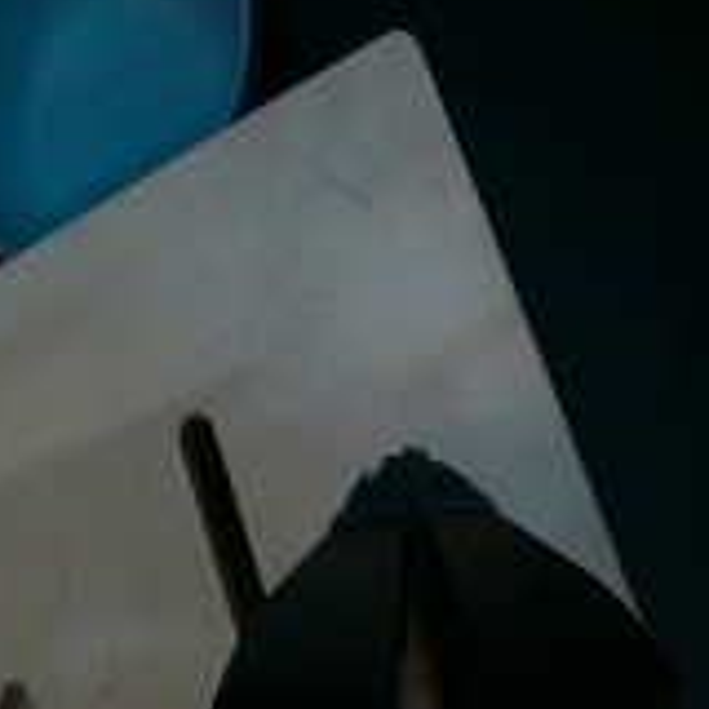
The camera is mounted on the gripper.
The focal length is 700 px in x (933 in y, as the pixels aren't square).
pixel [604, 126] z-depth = 309 millimeters
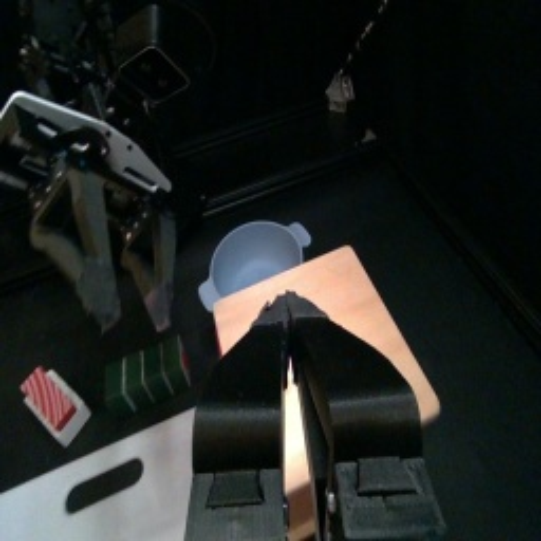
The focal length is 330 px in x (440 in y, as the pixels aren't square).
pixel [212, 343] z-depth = 447 millimeters
